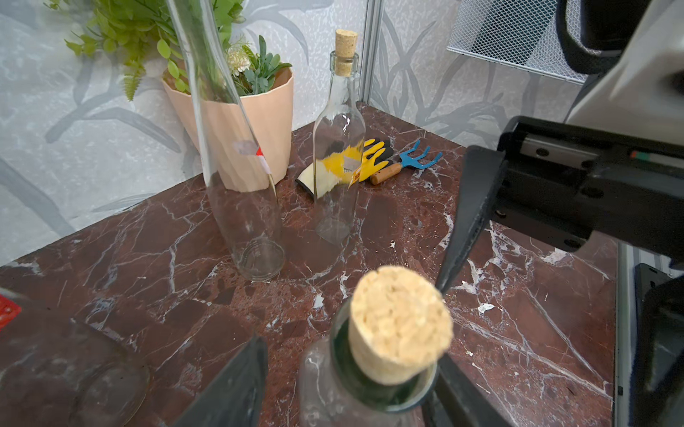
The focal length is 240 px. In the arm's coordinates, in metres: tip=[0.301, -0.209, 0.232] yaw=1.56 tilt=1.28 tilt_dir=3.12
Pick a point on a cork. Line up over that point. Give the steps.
Cork: pixel (345, 37)
Going straight down, the gripper lands at: (341, 347)
Offset right in the image ~ 0.003 m
Offset up in the image ~ 0.241 m
Image right, in the arm's axes = (cos(yaw), sin(yaw)) = (cos(1.56), sin(1.56)) = (0.011, 1.000)
Image up, in the arm's axes = (-sin(yaw), cos(yaw)) = (-1.000, 0.011)
Move = offset right * image right + offset up * image up = 0.003 * (0.011, 1.000) + 0.241 * (-1.000, 0.011) = (-0.241, 0.006) m
New position = tip + move = (0.301, -0.209) + (-0.241, 0.006) = (0.060, -0.203) m
Length of the move = sqrt((-0.241)**2 + 0.006**2) = 0.241 m
Lined up before moving (within 0.02 m)? 0.241 >= 0.02, so no
